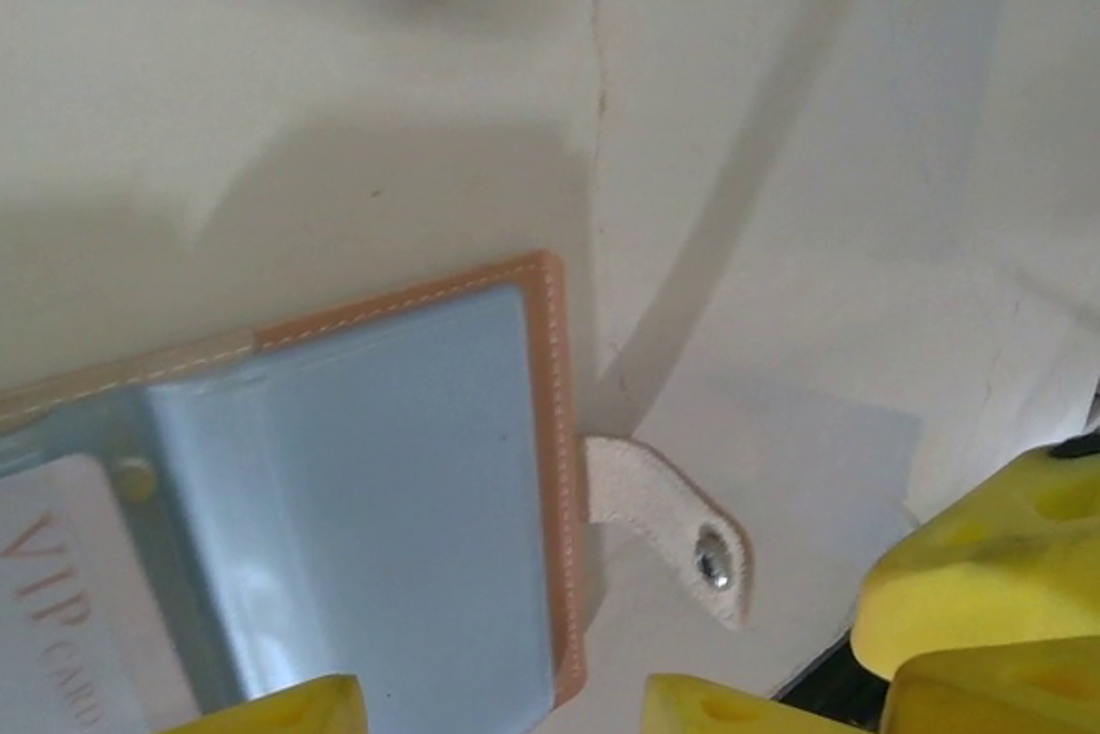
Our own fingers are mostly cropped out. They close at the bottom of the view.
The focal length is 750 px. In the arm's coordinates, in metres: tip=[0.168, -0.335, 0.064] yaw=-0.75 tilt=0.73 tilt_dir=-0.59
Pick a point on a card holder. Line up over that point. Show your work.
Card holder: pixel (347, 487)
Where the gripper would land: (355, 600)
Error right in the image ≈ 0.001 m
Error up in the image ≈ 0.020 m
Image right, in the arm's axes = (cos(yaw), sin(yaw)) = (cos(-0.75), sin(-0.75)) = (0.732, -0.682)
Image up, in the arm's axes = (-sin(yaw), cos(yaw)) = (0.682, 0.732)
Move = error right · image right + error up · image up = 0.001 · (0.732, -0.682) + 0.020 · (0.682, 0.732) = (0.014, 0.014) m
Target = tip + move = (0.168, -0.335) + (0.014, 0.014) = (0.182, -0.321) m
Distance to move = √(0.014² + 0.014²) = 0.01980 m
Already lined up (within 0.02 m)? 0.01980 < 0.02, so yes
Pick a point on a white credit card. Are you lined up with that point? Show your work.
White credit card: pixel (29, 662)
Where the gripper would land: (355, 600)
Error right in the image ≈ -0.044 m
Error up in the image ≈ 0.009 m (as if seen from straight overhead; perspective puts the point's pixel below the landing spot)
Image right, in the arm's axes = (cos(yaw), sin(yaw)) = (cos(-0.75), sin(-0.75)) = (0.732, -0.682)
Image up, in the arm's axes = (-sin(yaw), cos(yaw)) = (0.682, 0.732)
Move = error right · image right + error up · image up = -0.044 · (0.732, -0.682) + 0.009 · (0.682, 0.732) = (-0.026, 0.037) m
Target = tip + move = (0.168, -0.335) + (-0.026, 0.037) = (0.142, -0.298) m
Distance to move = √((-0.026)² + 0.037²) = 0.045 m
Lined up (within 0.02 m)? 0.045 ≥ 0.02, so no
